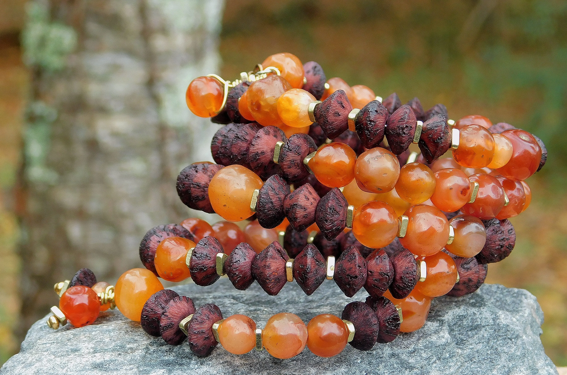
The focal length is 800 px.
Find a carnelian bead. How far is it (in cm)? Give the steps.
Location: (233, 192)
Edges: (226, 219), (240, 165)
Size in pixels = √((240 - 226)² + (219 - 165)²) = 56 px
Real size ≈ 1.1 cm
Depth = focal length × real size / size in pixels = 800 × 1.1 / 56 = 15.7 cm
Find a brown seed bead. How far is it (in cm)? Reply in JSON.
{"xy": [350, 271], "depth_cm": 14.4}
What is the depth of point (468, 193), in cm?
15.0
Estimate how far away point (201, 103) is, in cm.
16.2
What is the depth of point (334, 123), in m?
0.147
